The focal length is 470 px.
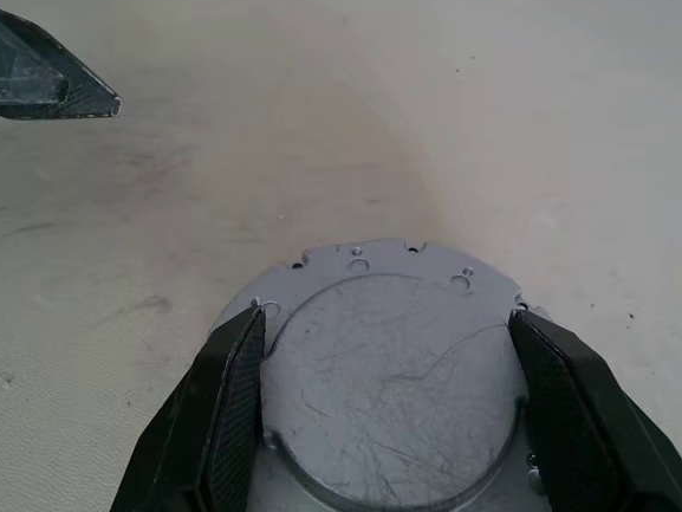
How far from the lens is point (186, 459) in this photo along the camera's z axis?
6.4 cm

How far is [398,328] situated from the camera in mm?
100

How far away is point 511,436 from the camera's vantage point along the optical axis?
0.286 feet

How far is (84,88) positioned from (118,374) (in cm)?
7.6

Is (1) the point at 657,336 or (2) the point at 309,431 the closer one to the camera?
(2) the point at 309,431

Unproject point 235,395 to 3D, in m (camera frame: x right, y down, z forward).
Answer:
(-0.018, 0.023, 0.078)

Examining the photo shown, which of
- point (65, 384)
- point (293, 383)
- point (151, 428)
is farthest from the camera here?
point (65, 384)

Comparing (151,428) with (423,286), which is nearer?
(151,428)

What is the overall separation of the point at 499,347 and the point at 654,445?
1.37 inches

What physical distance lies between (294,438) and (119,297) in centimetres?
8.4

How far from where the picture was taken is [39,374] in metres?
0.126

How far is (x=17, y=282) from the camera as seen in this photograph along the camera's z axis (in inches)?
5.57

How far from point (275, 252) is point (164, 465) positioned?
0.097 meters

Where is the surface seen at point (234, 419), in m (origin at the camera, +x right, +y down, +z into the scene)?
(-0.017, 0.027, 0.076)

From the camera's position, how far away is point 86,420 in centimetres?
12.0

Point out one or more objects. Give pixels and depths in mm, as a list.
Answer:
- lid (390,387): 91 mm

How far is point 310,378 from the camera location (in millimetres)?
92

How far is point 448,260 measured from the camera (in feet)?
0.384
